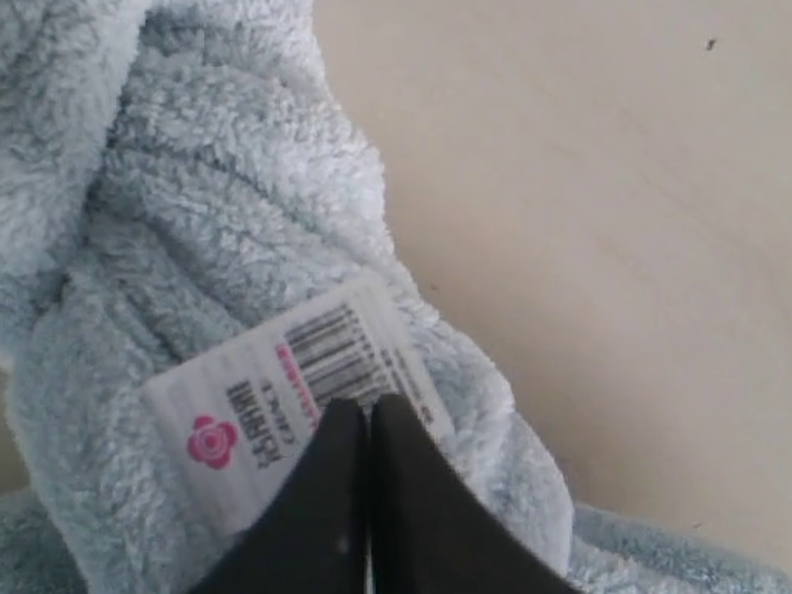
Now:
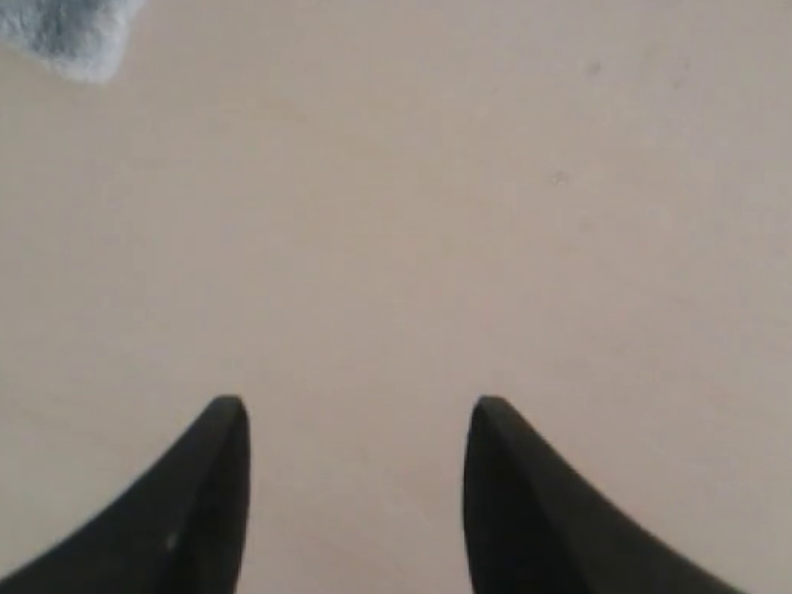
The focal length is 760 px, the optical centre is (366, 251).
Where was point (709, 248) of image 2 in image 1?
out of view
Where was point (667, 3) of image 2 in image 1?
out of view
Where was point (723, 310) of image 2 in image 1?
out of view
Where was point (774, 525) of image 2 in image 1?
out of view
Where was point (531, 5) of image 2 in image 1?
[766, 412]
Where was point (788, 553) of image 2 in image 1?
out of view
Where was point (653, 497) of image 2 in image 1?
out of view
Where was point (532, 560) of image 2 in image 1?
on the gripper
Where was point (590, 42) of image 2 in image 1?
out of view
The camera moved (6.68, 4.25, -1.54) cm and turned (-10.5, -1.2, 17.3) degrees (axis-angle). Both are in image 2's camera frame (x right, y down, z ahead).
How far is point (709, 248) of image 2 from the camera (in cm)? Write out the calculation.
Same point in image 1: out of view, so can't triangulate
Depth by eye ≈ 24.4 cm
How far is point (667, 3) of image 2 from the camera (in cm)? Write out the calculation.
Same point in image 1: out of view, so can't triangulate
Depth by eye ≈ 22.2 cm
